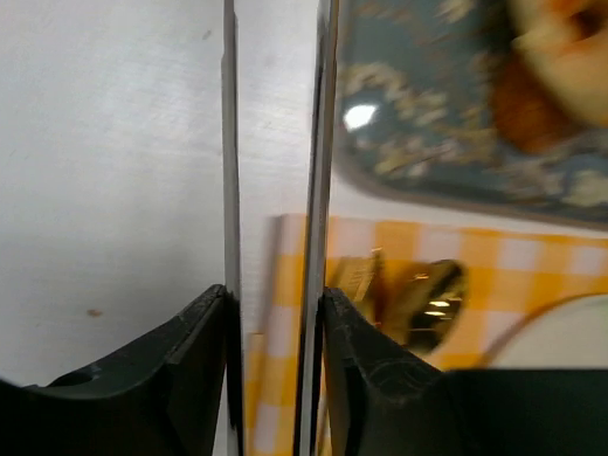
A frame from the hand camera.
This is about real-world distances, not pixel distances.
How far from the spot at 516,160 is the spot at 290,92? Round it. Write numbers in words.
Five inches.
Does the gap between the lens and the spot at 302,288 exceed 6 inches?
Yes.
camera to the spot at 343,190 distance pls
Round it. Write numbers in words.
Ten inches.
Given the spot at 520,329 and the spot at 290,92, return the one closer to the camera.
The spot at 290,92.
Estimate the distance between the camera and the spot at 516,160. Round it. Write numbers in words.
Eleven inches.
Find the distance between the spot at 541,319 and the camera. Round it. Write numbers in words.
Eleven inches.
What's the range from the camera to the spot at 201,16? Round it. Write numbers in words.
Nine inches.
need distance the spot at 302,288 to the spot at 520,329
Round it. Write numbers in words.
Six inches.
